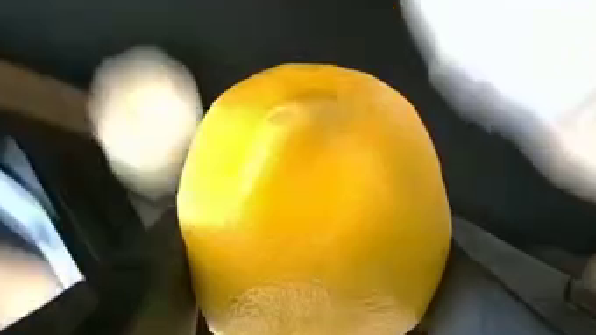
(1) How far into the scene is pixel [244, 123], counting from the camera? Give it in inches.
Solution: 2.9
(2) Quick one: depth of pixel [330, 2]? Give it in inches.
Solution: 6.4
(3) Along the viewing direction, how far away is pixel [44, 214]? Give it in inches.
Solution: 6.8
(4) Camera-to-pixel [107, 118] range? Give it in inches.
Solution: 6.7
